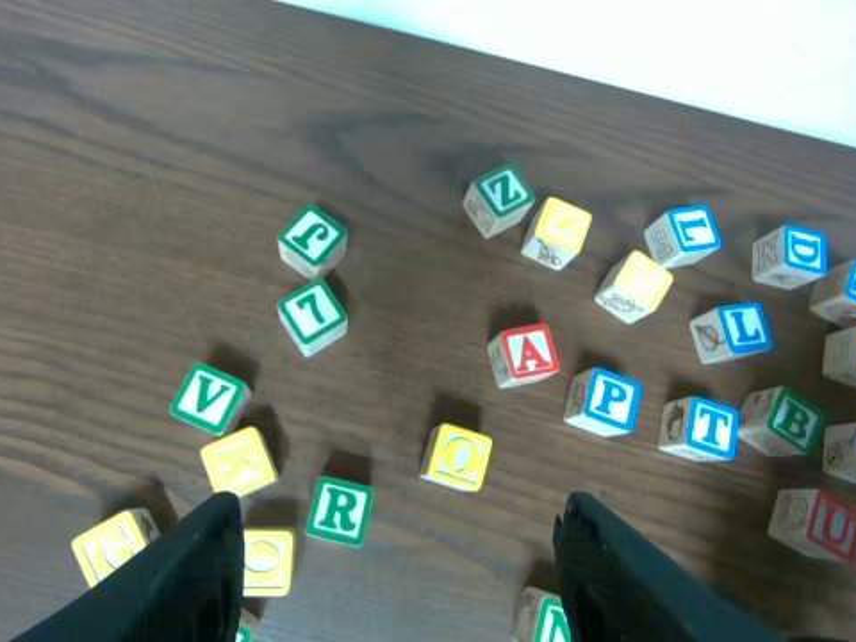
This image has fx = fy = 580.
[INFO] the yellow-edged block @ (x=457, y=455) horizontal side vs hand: Right.
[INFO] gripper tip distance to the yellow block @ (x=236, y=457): 220 millimeters.
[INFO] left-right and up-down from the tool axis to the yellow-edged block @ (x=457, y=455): 33 millimeters right, 129 millimeters down.
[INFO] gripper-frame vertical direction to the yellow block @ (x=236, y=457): Down.
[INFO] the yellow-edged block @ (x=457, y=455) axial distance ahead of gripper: 176 millimeters.
